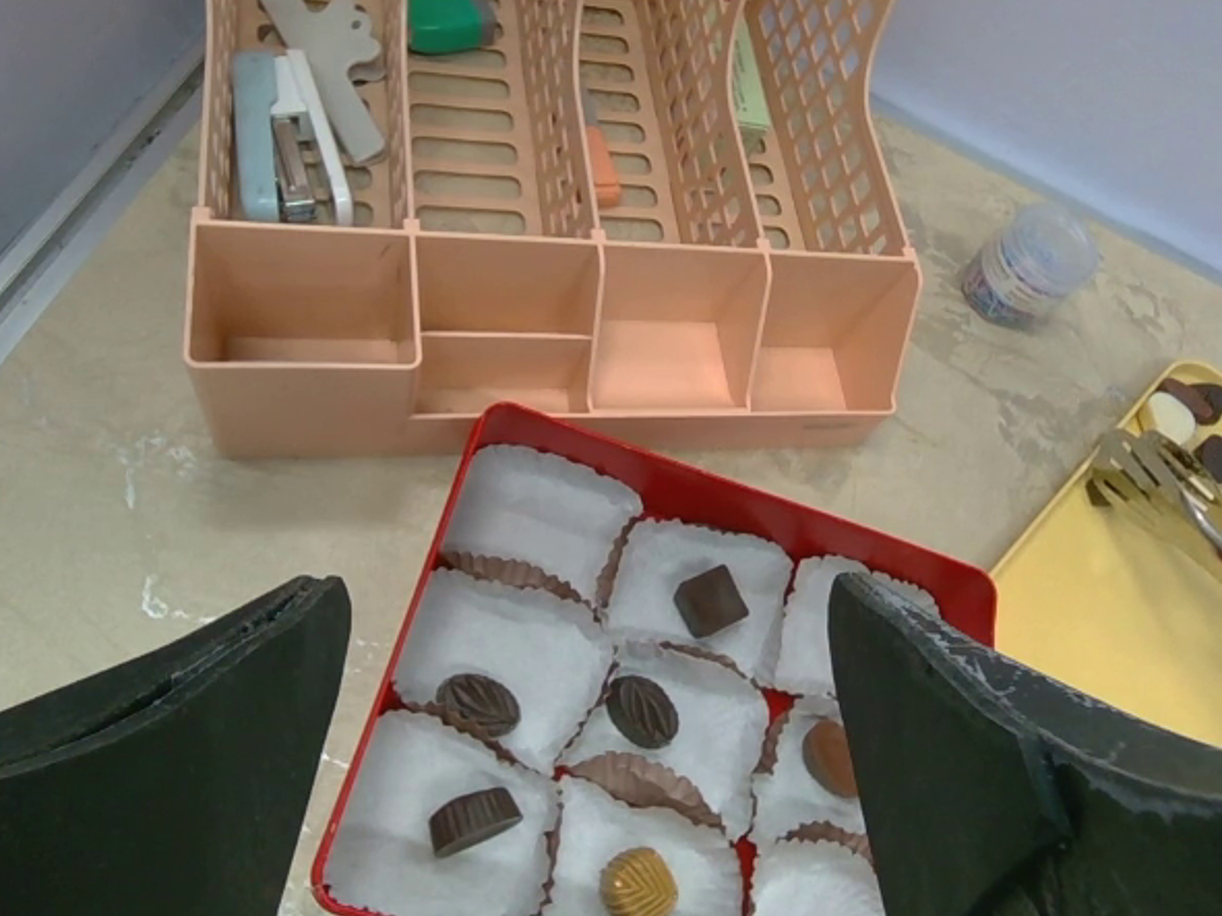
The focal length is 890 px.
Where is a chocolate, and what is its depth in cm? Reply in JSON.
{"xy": [480, 813], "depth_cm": 34.4}
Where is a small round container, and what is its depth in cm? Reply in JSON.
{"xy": [1034, 261], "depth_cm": 52.4}
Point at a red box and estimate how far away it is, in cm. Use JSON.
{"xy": [687, 497], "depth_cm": 40.6}
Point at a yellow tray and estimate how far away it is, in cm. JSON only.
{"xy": [1119, 617], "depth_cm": 48.9}
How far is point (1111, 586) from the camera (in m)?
0.496
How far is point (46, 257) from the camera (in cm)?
42.0
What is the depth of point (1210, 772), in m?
0.068
